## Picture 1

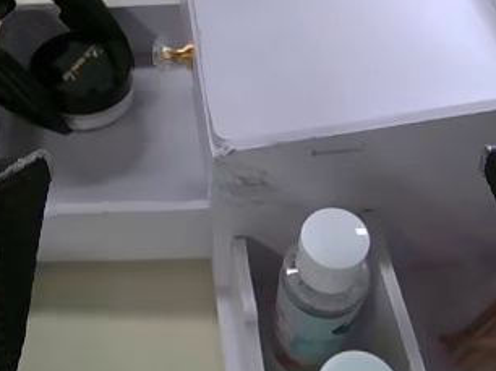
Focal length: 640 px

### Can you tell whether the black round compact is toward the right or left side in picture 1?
Left.

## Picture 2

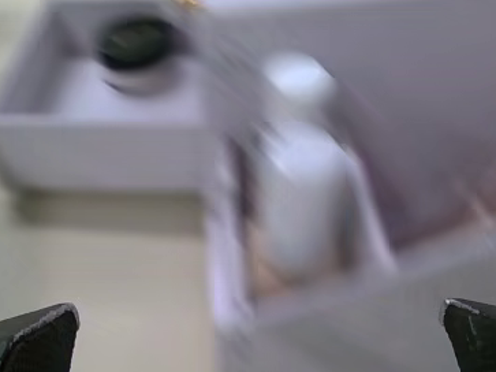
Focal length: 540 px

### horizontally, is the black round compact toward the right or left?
Left.

